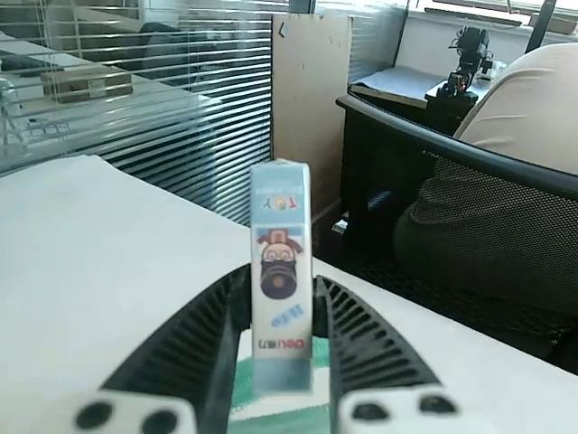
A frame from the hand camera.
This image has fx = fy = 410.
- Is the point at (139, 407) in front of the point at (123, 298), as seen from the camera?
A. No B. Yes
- B.
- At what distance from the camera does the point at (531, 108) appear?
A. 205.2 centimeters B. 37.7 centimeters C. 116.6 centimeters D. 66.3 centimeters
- D.
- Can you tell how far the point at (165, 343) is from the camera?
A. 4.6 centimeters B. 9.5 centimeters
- B.
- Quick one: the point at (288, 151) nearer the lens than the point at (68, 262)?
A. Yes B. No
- B.
